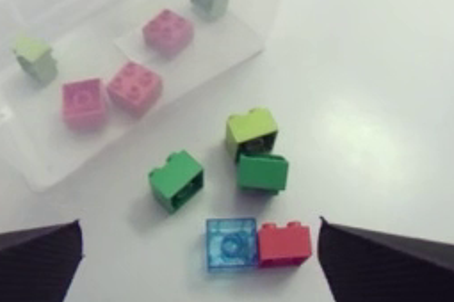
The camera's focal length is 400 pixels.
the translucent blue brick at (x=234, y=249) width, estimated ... 3.0 cm
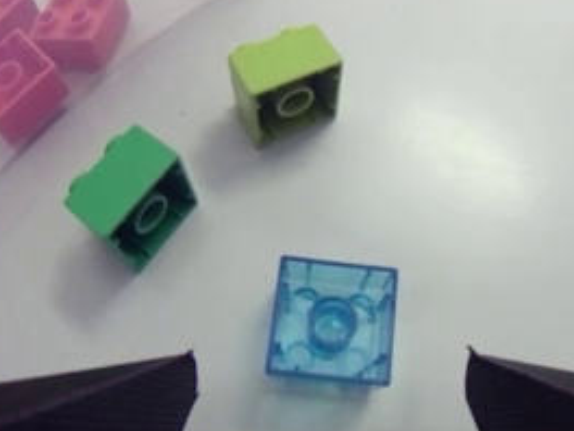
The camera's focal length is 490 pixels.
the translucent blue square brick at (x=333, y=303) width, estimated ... 3.1 cm
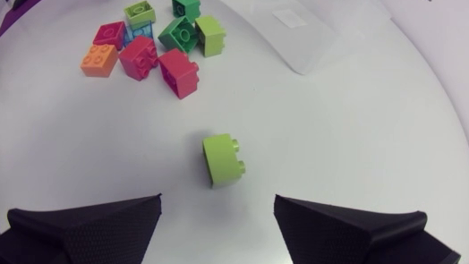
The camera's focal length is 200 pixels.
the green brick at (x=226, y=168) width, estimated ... 1.9 cm
